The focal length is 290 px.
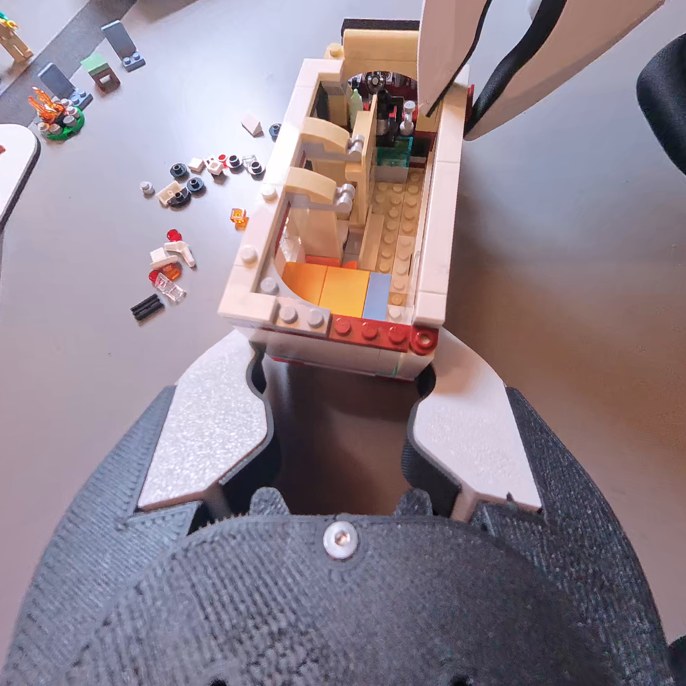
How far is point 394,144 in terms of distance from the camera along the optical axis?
0.444 ft

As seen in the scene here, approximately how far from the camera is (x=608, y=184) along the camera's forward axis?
16.7cm

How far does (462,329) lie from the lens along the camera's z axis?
148mm

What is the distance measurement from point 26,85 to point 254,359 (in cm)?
33.9

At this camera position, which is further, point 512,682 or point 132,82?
point 132,82

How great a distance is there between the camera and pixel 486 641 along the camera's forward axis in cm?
4.0

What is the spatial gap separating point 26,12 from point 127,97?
18.1 centimetres

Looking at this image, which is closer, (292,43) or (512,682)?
(512,682)

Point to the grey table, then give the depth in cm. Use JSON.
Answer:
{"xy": [556, 297], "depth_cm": 14.9}

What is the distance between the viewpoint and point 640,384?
133mm

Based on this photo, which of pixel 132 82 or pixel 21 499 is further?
pixel 132 82

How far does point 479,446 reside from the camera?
71 millimetres

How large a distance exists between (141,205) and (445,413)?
22.1cm

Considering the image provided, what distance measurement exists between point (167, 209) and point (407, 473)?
0.681 feet

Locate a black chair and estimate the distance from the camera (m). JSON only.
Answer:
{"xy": [664, 104], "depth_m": 0.170}

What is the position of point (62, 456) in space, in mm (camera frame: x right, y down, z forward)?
(-138, 56, 141)

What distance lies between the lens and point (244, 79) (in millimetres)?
218

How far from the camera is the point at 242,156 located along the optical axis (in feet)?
0.64

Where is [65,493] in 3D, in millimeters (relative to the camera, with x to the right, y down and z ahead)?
(-131, 71, 136)
